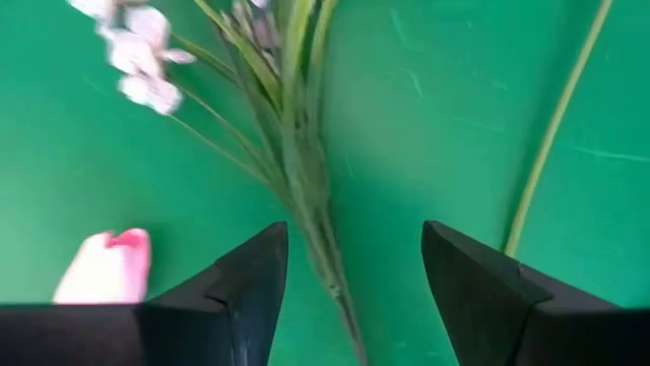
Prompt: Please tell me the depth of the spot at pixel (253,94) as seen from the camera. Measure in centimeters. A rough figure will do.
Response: Around 16 centimeters.

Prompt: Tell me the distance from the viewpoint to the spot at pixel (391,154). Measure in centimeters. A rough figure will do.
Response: Around 16 centimeters.

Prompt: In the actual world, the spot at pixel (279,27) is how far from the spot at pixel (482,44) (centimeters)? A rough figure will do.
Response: Around 10 centimeters.

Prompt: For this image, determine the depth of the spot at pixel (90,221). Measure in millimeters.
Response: Around 174 millimeters.

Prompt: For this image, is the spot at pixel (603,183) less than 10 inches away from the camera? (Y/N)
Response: Y.

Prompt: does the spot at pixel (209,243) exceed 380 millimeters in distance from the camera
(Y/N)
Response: N.

